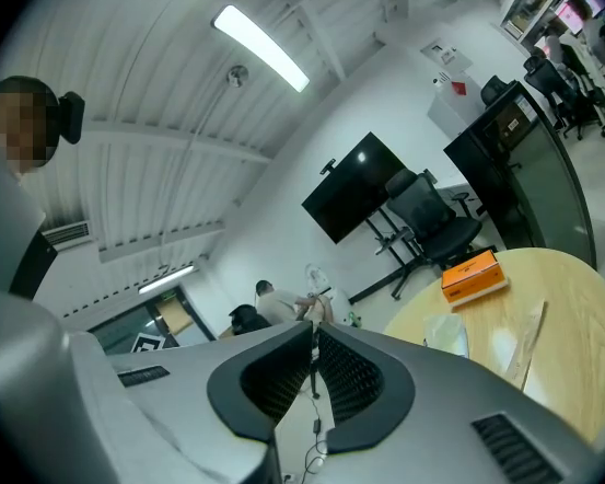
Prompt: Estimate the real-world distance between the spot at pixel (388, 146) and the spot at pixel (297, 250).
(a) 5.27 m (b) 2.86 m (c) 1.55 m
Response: b

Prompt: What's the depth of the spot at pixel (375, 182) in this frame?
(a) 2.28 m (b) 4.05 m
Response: a

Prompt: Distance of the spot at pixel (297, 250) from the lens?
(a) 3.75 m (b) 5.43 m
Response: a

